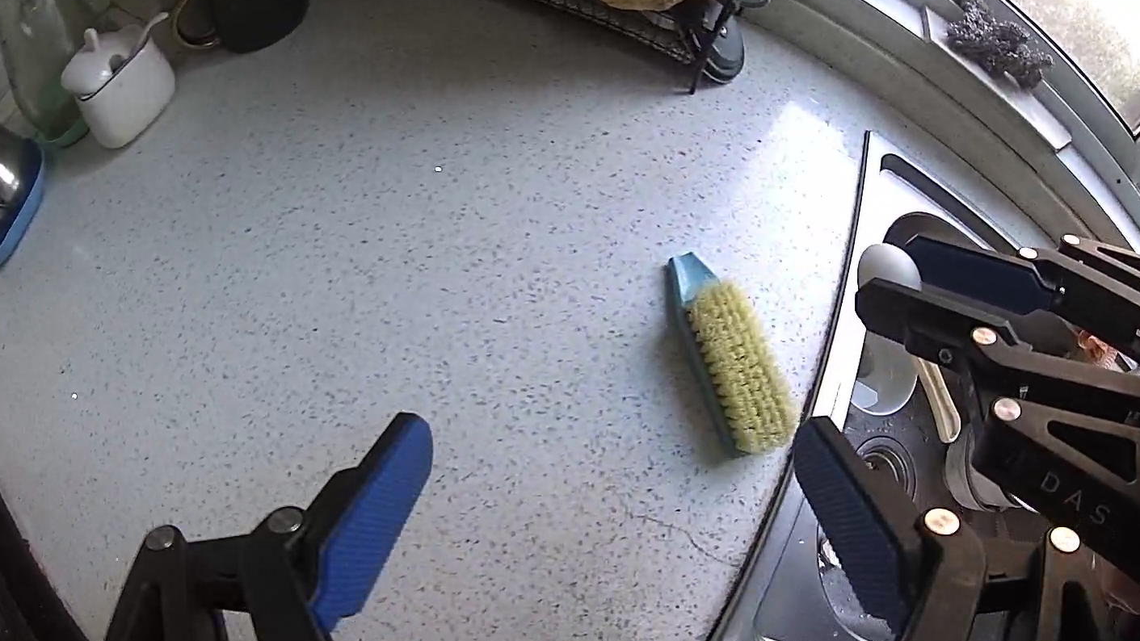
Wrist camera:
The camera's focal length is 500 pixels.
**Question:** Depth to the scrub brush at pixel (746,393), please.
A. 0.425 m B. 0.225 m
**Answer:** B

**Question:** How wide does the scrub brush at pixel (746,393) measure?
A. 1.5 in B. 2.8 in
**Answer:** A

